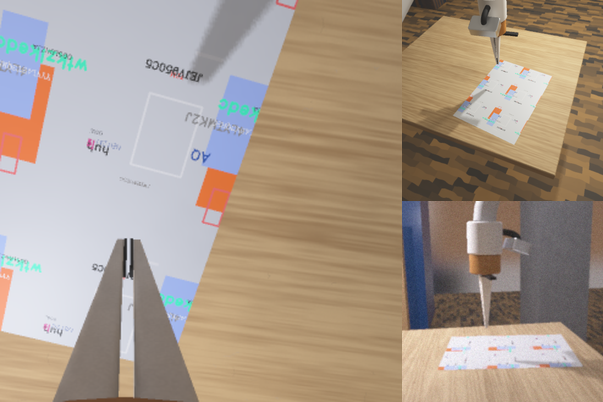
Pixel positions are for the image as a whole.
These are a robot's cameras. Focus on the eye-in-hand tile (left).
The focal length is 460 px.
camera to point (237, 144) distance pls
Measure in inches.
=> 9.3
I need to know which is nearer the camera, point (304, 390) or point (230, 22).
=> point (230, 22)
What's the spatial distance between point (319, 136) and point (237, 144)? Measure in inches.
=> 1.6
